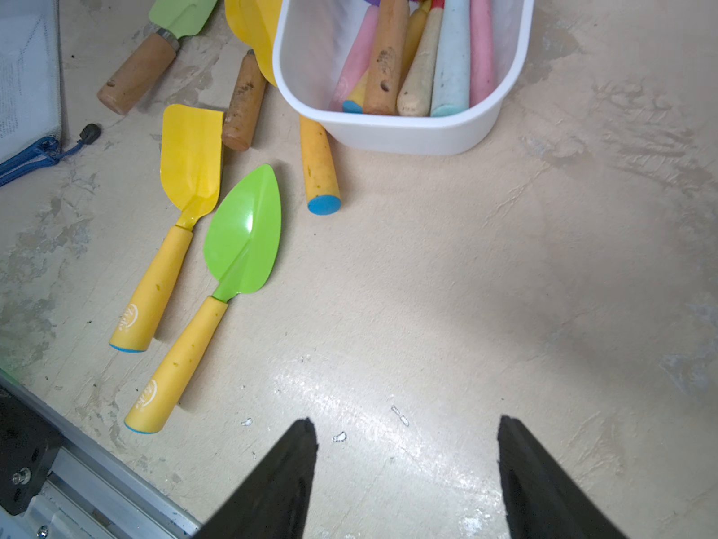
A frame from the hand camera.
[request] What lateral correction lines the TCP up with the yellow shovel at (190, 126) (millimeters)? A rough figure will do. Say it as you would aloud.
[reply] left by one hundred ninety-five millimetres
[request] Next target the white plastic storage box at (318, 27): what gripper-frame move gets the fingertips there (millimeters)? A rough figure will do. Say it as you would aloud.
[reply] left by sixty-nine millimetres, up by one hundred thirty-eight millimetres and forward by two hundred twenty-four millimetres
[request] Quick one: depth of the yellow shovel at (190, 126) (millimeters)? A rough figure will do. Say it as you would aloud.
[reply] two hundred seventy-two millimetres
[request] I'm the arm. In my wrist camera, how far is the yellow shovel at (190, 126) above or below where I'm pointing (millimeters)? A rough figure will do. Say it as you would aloud.
[reply] up by seventy-two millimetres
[request] do i go right to grab the brown wooden handle at (243, 111)? Answer yes or no.
[reply] no
[request] Depth to the brown wooden handle at (243, 111), please. Use millimeters. A rough figure will do. Say it as you would aloud.
[reply] two hundred fifty-five millimetres
